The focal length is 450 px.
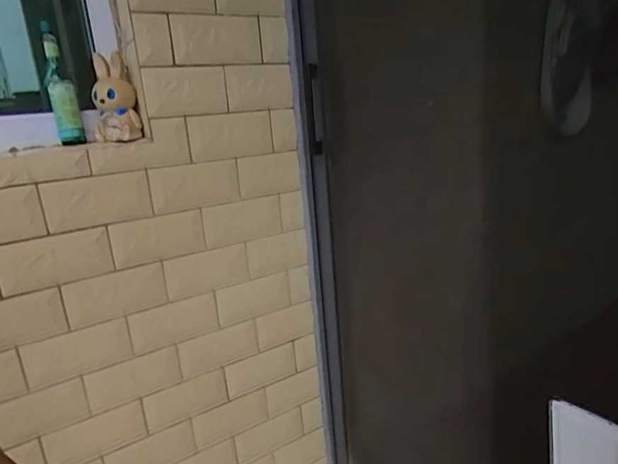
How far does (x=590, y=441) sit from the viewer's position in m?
0.65

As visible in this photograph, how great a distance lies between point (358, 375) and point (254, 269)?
46.3 centimetres

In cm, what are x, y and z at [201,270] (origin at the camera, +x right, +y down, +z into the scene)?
(-25.1, 9.0, 104.9)

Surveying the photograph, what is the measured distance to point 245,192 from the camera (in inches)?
42.22

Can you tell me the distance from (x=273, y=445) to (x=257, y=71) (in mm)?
992

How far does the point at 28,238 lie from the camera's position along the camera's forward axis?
0.84 meters

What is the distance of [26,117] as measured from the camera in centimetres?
91.1

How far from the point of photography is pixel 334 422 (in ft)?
4.39

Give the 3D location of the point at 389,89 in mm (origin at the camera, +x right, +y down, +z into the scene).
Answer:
(183, -324, 1024)

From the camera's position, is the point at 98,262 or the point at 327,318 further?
the point at 327,318

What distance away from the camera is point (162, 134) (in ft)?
3.10

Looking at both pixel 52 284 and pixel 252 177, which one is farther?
pixel 252 177

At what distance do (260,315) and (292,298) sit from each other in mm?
101

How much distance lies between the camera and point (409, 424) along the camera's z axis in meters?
1.21

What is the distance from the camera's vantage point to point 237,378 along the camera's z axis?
1161mm

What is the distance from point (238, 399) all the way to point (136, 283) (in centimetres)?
42.4

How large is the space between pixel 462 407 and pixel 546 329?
0.28 metres

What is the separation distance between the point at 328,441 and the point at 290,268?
1.882ft

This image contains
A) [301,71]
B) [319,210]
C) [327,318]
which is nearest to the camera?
[301,71]

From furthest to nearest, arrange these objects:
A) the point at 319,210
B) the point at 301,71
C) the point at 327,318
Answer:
the point at 327,318 > the point at 319,210 > the point at 301,71

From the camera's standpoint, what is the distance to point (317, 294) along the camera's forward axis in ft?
4.24

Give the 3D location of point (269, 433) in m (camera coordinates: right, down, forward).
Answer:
(-0.111, 0.561, 1.246)

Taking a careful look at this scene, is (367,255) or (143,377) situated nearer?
(143,377)
